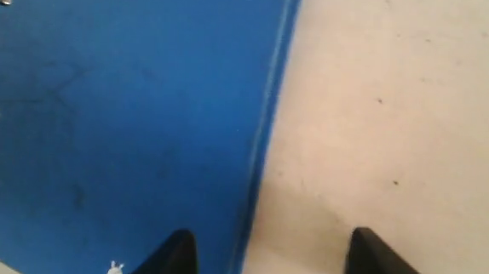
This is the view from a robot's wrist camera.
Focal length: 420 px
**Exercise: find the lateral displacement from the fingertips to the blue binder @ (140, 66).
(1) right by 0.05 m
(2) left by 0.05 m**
2

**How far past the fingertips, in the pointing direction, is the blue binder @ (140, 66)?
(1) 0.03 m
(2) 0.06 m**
2

